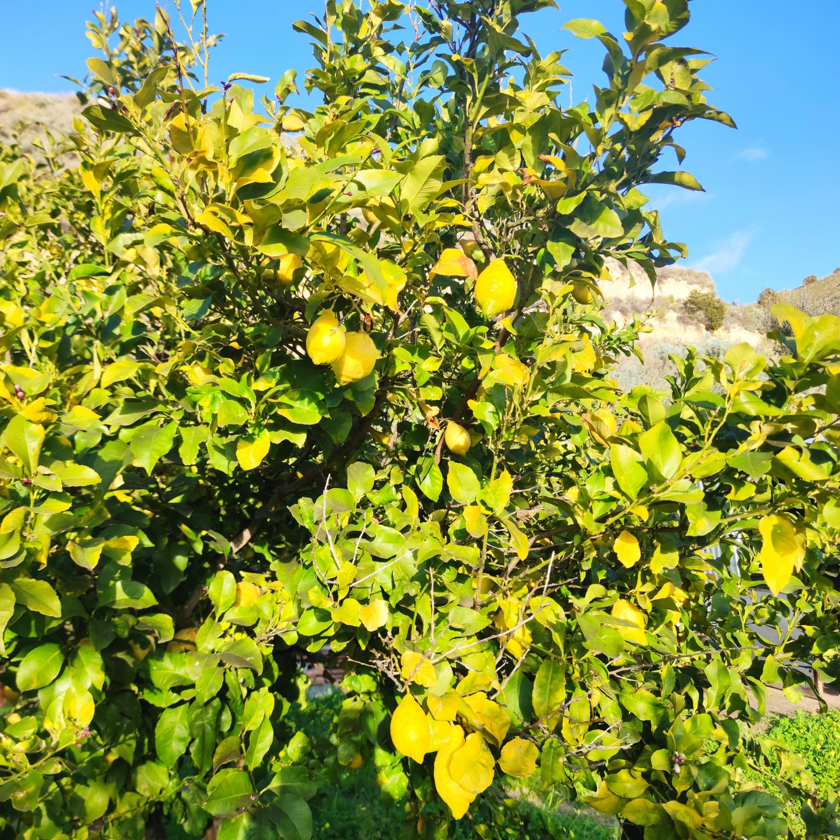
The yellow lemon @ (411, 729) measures 4.8 centimeters across.
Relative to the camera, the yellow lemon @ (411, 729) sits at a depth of 97.4 centimeters.
